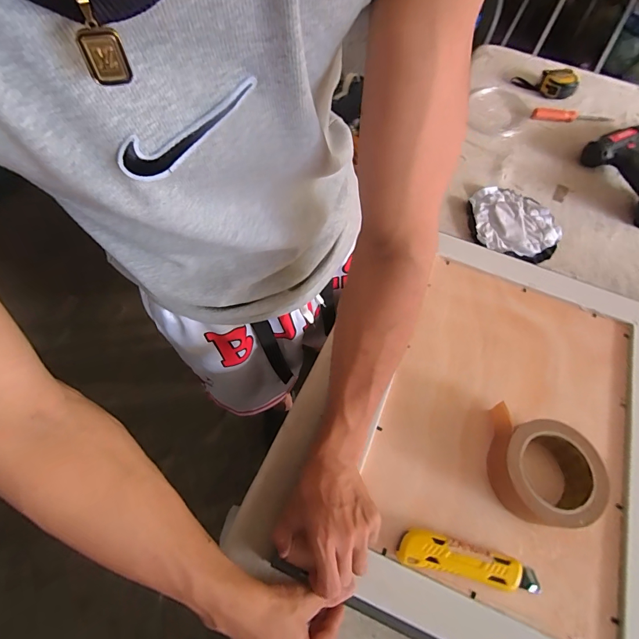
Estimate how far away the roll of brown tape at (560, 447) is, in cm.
41.0
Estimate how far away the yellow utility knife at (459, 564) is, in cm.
38.3
